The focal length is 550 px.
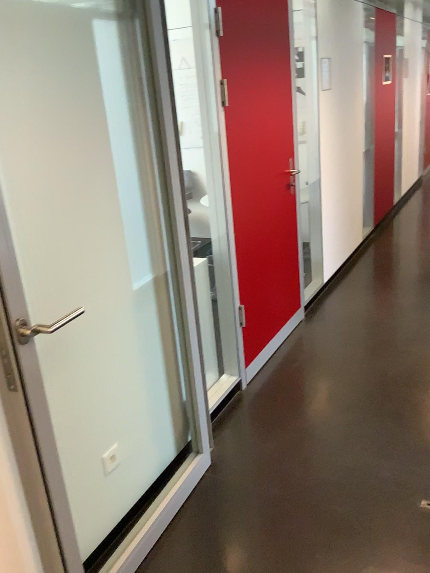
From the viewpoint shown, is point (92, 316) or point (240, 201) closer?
point (92, 316)

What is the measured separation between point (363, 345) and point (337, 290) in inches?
38.0

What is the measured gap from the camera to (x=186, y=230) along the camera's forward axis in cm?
223

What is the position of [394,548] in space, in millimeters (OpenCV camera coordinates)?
(627, 913, 1959)

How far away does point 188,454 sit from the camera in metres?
2.42

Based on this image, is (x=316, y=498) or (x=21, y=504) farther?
(x=316, y=498)

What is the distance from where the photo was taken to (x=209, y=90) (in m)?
2.52

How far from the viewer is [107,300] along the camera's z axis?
198cm

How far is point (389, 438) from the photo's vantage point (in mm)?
2528

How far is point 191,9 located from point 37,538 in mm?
2115

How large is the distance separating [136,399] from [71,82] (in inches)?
46.5

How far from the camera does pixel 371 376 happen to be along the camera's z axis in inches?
120

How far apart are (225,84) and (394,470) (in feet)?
6.24

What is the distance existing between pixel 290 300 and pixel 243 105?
140cm

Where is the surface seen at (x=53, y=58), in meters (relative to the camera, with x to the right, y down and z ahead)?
(-0.48, -0.68, 1.63)

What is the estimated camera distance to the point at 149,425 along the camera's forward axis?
7.49 feet

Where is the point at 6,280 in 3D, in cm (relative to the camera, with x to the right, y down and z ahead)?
(-52, -2, 139)

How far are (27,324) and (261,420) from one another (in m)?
1.58

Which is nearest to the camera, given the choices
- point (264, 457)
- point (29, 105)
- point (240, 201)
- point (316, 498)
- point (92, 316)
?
point (29, 105)

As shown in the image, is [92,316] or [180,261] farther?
[180,261]

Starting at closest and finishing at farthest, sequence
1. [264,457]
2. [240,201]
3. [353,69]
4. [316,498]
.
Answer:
[316,498], [264,457], [240,201], [353,69]

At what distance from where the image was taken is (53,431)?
178 cm

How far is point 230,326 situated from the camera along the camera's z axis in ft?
9.72
